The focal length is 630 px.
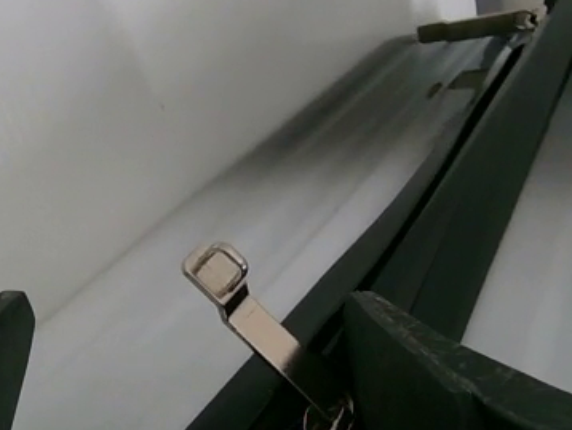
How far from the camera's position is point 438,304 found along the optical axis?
15.0 centimetres

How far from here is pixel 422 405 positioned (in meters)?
0.101

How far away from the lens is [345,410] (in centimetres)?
14.2

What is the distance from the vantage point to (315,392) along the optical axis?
0.468 ft

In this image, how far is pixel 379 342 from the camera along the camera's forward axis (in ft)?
0.407

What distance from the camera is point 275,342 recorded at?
14.7 centimetres

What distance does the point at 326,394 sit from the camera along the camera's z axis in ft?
0.469

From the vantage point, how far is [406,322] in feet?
0.405
